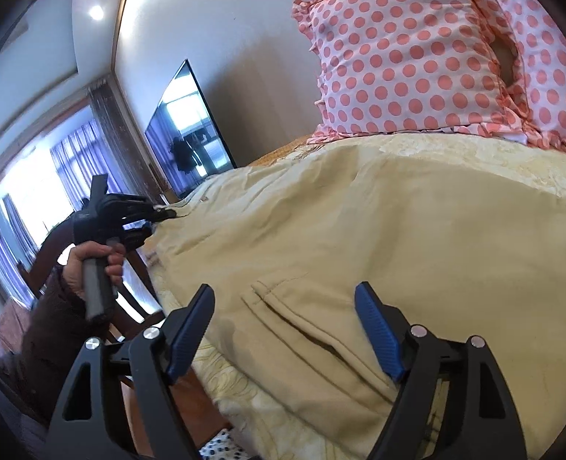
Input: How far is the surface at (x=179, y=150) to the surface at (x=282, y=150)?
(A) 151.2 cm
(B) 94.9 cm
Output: (B) 94.9 cm
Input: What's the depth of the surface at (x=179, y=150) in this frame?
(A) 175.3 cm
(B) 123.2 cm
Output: (B) 123.2 cm
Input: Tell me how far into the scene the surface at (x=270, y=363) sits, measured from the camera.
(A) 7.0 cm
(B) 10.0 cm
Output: (B) 10.0 cm
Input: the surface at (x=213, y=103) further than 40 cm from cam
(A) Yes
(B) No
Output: (A) Yes
